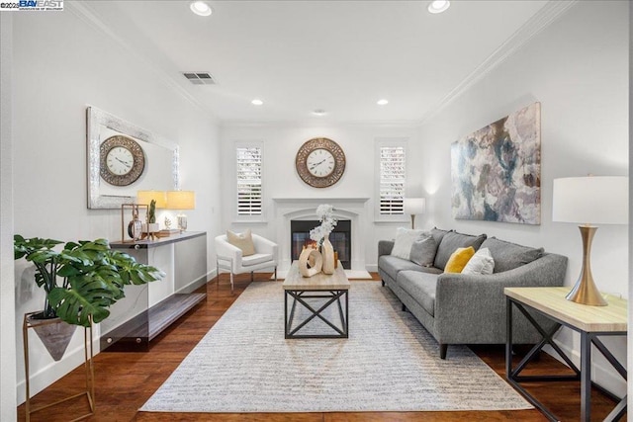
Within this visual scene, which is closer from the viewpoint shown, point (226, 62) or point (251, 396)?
point (251, 396)

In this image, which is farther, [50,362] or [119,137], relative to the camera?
[119,137]

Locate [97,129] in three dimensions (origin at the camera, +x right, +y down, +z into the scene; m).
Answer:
(-1.83, -0.68, 2.62)

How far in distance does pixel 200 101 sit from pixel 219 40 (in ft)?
6.42

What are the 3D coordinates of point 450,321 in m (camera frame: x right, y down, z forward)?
(1.03, 0.85, 2.40)

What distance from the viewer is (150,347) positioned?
2.75m

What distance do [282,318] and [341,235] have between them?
278 cm

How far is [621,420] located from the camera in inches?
71.5

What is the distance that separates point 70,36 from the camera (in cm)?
236

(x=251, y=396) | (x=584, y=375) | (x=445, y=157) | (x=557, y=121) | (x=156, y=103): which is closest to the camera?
(x=584, y=375)

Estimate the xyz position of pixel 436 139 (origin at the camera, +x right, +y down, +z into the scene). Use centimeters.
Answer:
(197, -117, 512)

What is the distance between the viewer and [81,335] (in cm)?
248

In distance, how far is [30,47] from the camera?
6.62 ft

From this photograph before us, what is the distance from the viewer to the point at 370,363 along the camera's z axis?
2416 mm

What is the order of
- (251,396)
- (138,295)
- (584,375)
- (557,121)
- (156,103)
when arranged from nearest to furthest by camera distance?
(584,375)
(251,396)
(557,121)
(138,295)
(156,103)

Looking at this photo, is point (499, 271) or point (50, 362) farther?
point (499, 271)

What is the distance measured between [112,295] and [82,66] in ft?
6.35

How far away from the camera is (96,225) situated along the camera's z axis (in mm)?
2637

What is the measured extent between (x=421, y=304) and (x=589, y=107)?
1.95 m

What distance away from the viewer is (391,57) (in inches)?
132

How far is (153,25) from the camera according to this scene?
273 cm

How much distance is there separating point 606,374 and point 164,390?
9.54 ft

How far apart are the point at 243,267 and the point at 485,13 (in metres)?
4.12
